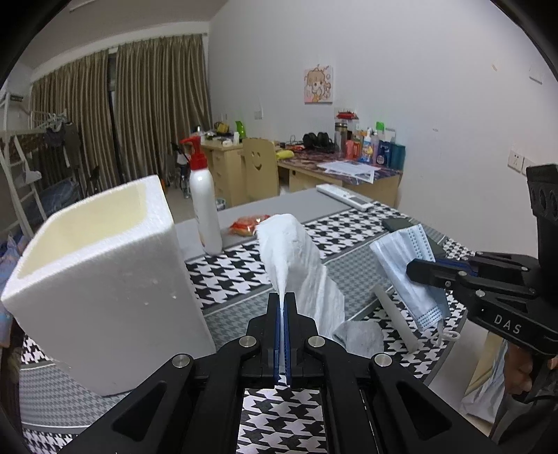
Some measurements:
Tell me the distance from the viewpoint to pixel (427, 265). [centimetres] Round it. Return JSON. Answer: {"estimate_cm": 14}
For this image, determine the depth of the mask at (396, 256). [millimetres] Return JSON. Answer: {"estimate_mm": 159}
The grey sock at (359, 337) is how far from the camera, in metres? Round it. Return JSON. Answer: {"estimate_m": 0.21}
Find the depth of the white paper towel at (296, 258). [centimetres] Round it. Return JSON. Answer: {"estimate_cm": 15}
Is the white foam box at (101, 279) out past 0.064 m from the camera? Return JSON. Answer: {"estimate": true}
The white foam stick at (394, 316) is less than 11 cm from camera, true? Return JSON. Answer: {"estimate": false}
